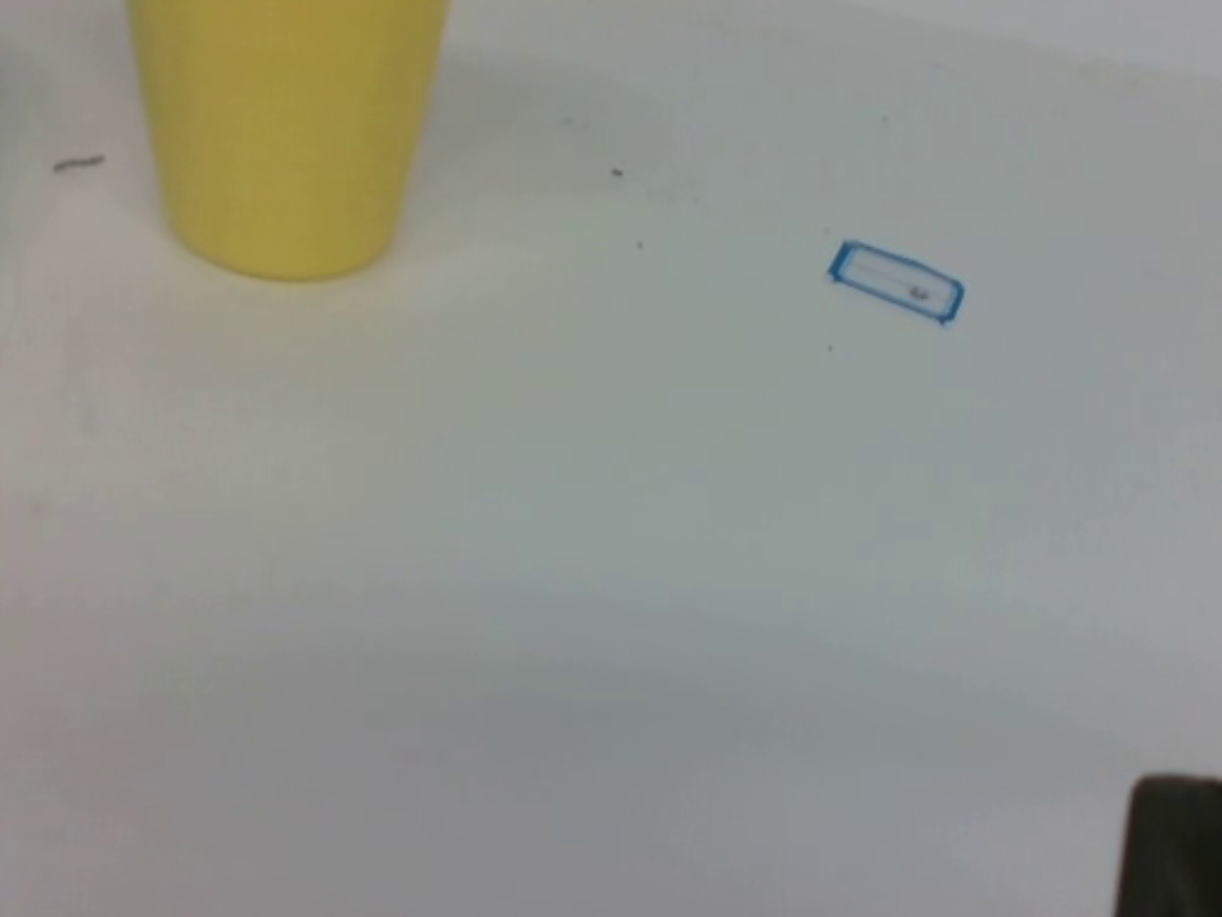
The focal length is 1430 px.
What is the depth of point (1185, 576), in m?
0.333
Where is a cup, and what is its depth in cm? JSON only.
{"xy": [287, 88], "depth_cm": 29.6}
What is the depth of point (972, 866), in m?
0.265
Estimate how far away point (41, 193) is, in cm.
33.6
